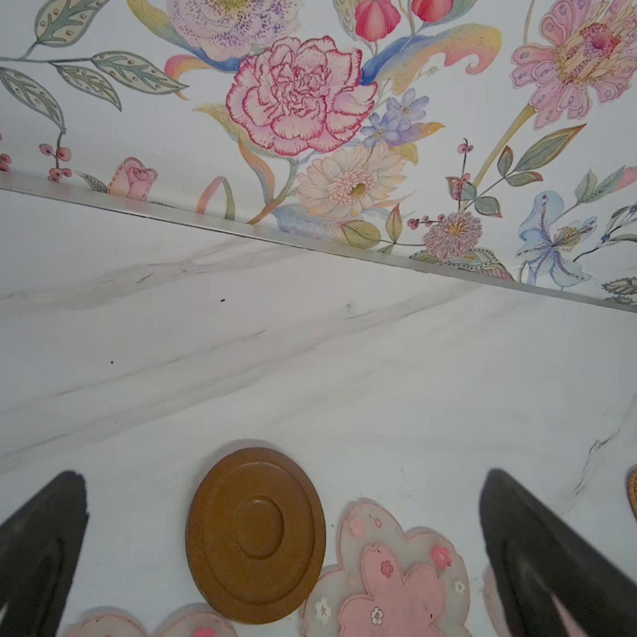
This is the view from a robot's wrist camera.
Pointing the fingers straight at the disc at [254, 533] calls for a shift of 1.9 cm to the left and 22.4 cm down.
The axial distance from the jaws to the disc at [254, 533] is 13.2 cm.
